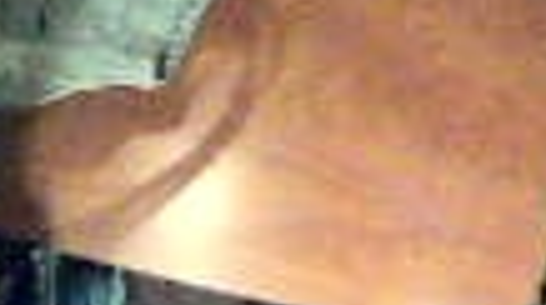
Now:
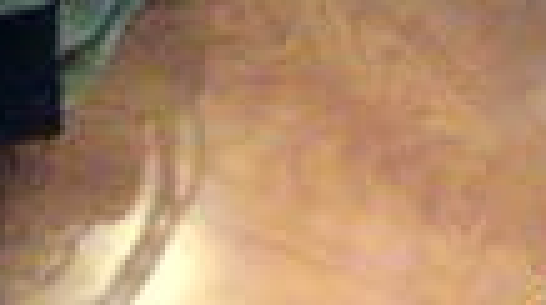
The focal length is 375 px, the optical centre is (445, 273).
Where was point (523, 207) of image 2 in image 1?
[535, 145]
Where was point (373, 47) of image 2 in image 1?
out of view
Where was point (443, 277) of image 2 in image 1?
[449, 205]
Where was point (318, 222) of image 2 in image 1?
[331, 145]
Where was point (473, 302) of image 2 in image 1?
[479, 232]
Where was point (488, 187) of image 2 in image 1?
[499, 123]
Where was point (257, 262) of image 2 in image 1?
[276, 178]
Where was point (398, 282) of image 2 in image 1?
[405, 205]
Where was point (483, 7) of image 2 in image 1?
out of view
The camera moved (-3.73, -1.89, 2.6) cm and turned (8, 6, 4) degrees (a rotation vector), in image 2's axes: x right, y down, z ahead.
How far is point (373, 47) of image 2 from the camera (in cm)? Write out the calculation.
In image 1: out of view, so can't triangulate
Depth ≈ 26.6 cm
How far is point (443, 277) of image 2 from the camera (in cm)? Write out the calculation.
In image 1: (449, 205)
Lens distortion: small
With the camera's turn undone = (449, 205) rotated by (-8, -6, -4) degrees = (407, 259)
Parallax in x = 407 - 443 = -36 px
Pixels from centre = 407 - 445 = -38 px
Depth = (focal length × move right - pixels from centre × move ahead) / parallax = (375 × (-3.73) - (-38) × 2.6) / (-36) = (-1398.75 - (-98.8)) / (-36) = -1299.95 / (-36) = 36.1 cm
